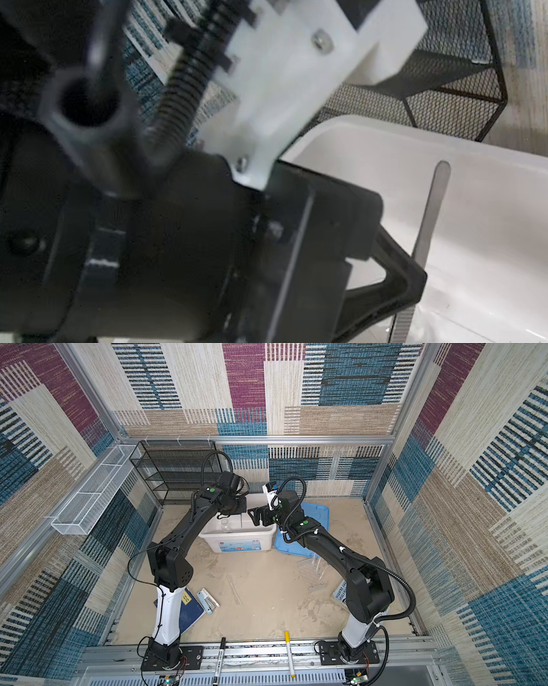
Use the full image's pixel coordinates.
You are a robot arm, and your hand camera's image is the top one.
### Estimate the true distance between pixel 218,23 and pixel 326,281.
7.8 centimeters.

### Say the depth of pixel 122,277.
12.8 centimeters.

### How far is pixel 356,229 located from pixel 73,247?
6.8 centimeters.

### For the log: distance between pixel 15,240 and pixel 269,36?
8.5 centimeters.

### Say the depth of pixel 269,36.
15.7 centimeters.

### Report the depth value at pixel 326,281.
12.6 centimeters.

